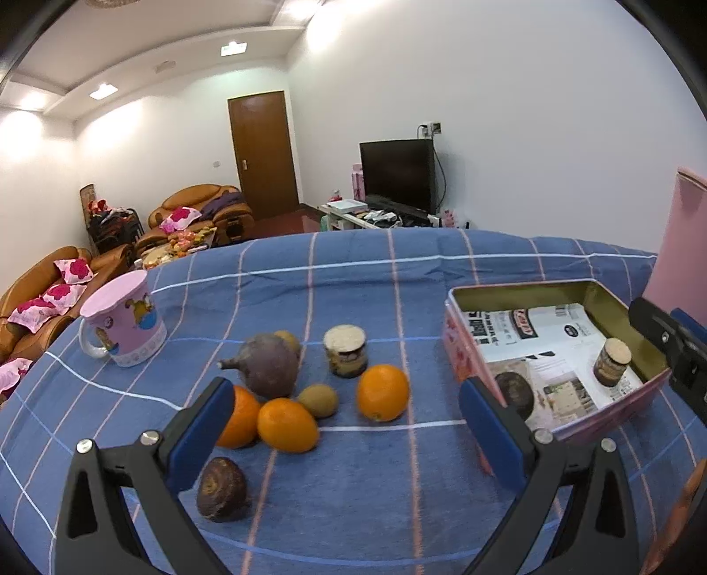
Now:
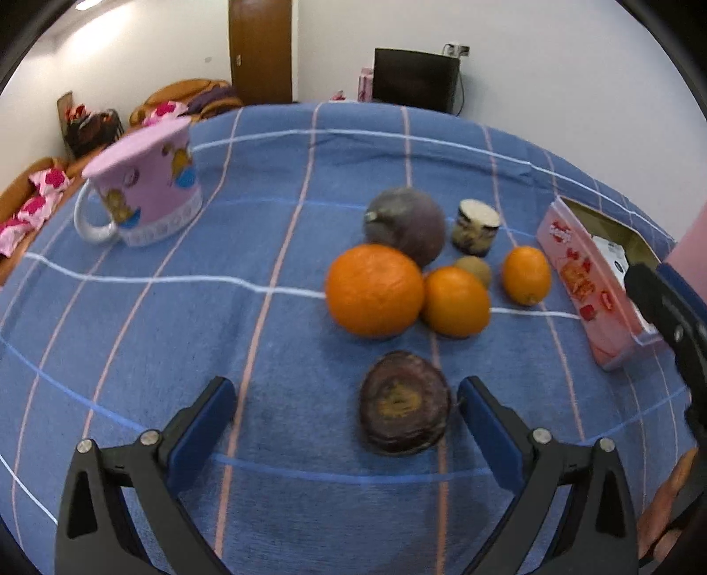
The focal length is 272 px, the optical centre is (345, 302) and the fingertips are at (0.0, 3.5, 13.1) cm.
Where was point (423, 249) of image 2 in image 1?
[264, 385]
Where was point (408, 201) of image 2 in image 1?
[254, 347]
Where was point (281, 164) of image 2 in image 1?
[217, 305]
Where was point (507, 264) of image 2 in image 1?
[360, 385]
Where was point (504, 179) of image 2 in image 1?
[408, 283]
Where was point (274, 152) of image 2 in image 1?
[214, 294]
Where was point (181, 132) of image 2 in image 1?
[141, 286]
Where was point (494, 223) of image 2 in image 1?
[354, 345]
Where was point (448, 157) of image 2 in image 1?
[346, 278]
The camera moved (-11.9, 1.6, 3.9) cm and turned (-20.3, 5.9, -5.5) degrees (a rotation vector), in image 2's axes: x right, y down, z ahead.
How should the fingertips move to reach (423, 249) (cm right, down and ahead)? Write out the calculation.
Match in image 1: (264, 385)
Lens distortion: small
With the camera's turn undone = (264, 385) rotated by (20.3, -5.9, 5.5) degrees = (233, 278)
Shift in x = 233 - 423 = -190 px
Pixels from centre = 233 - 345 = -112 px
Depth = (focal length * move right - pixels from centre * move ahead) / shift = (272 * (-11.9) - (-112) * 3.9) / (-190) = (-3236.8 - (-436.8)) / (-190) = -2800 / (-190) = 14.7 cm
Right of the camera ≈ 4.4 cm
Down from the camera ≈ -3.0 cm
From the fingertips = (right, down, depth) - fingertips = (4.4, -3.0, 14.7) - (0.0, 3.5, 13.1) = (4.4, -6.5, 1.6) cm
Is that point where the fingertips would close? no
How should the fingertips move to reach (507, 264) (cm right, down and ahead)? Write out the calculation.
Match in image 1: (360, 385)
Lens distortion: too large to triangulate
Depth by eye ≈ 15.3 cm
Right of the camera ≈ 10.6 cm
Down from the camera ≈ -2.5 cm
From the fingertips = (right, down, depth) - fingertips = (10.6, -2.5, 15.3) - (0.0, 3.5, 13.1) = (10.6, -6.0, 2.2) cm
Is that point where the fingertips would close? no
